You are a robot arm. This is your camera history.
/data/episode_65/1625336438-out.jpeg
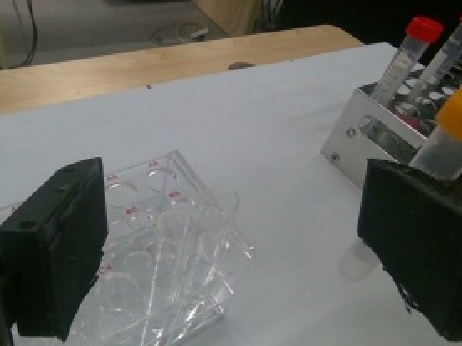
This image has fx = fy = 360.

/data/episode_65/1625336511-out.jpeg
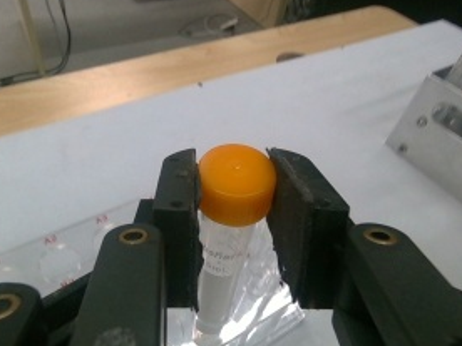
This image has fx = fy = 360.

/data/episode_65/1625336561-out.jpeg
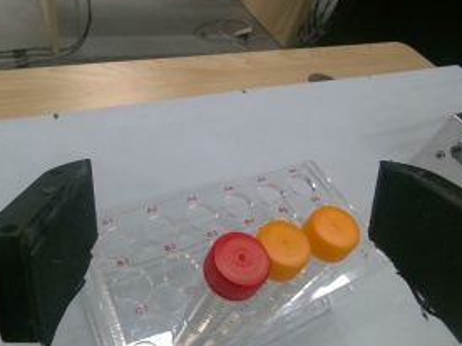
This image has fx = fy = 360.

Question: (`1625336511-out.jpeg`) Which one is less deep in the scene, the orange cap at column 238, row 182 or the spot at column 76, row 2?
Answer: The orange cap at column 238, row 182.

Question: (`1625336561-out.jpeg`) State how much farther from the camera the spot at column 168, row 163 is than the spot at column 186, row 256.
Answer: 13.1 cm.

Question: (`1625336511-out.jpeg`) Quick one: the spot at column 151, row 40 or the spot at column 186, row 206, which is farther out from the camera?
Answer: The spot at column 151, row 40.

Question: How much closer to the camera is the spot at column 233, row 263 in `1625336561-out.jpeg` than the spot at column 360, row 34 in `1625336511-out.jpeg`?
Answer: 42.1 cm.

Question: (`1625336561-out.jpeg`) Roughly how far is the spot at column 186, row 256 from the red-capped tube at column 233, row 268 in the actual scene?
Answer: 6.7 cm.

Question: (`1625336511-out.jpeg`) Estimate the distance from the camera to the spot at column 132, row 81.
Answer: 39.6 cm.

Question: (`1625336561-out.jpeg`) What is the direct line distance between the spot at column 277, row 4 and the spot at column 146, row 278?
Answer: 209.0 cm.

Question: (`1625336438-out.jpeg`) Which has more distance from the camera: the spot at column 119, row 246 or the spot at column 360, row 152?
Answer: The spot at column 360, row 152.

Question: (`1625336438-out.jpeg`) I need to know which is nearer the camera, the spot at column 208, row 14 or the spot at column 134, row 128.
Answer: The spot at column 134, row 128.

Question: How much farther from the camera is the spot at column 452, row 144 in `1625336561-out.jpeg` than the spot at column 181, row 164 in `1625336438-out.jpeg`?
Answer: 14.2 cm.

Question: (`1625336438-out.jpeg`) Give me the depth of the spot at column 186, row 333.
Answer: 21.1 cm.

